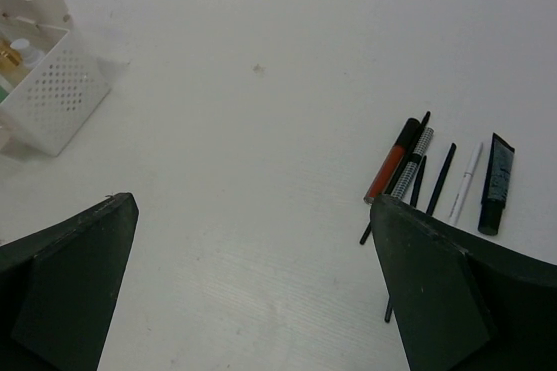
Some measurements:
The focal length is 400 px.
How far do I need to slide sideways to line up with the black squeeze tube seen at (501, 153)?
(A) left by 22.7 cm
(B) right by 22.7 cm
(B)
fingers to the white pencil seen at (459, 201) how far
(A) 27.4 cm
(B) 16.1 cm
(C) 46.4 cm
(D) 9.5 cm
(A)
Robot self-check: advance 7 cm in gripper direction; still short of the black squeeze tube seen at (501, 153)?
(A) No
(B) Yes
(B)
